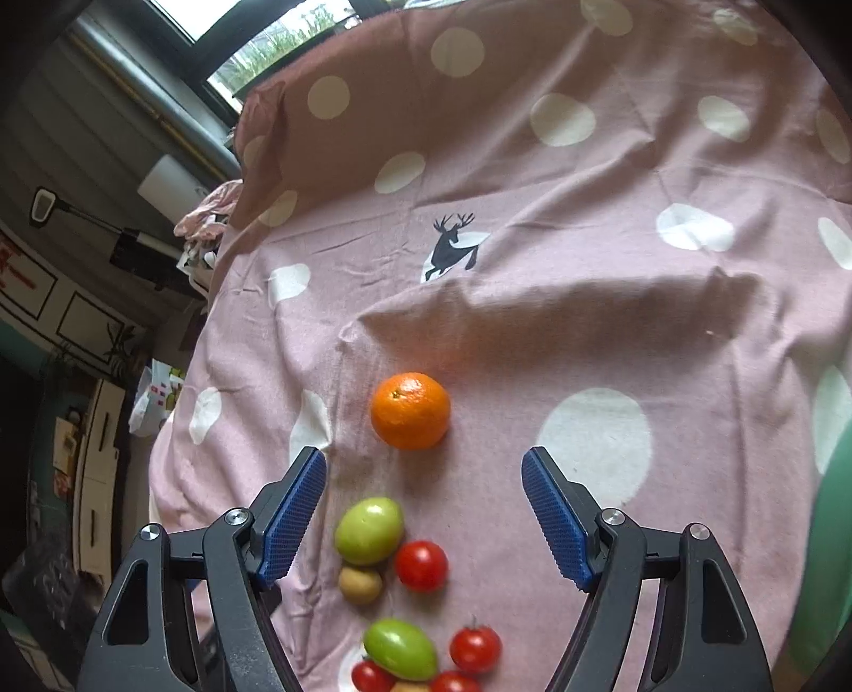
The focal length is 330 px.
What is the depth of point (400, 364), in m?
0.221
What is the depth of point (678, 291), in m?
0.140
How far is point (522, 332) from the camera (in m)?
0.184
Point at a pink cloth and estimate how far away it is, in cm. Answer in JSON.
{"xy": [640, 169], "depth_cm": 20.0}
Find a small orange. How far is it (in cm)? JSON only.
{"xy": [409, 407], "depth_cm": 17.7}
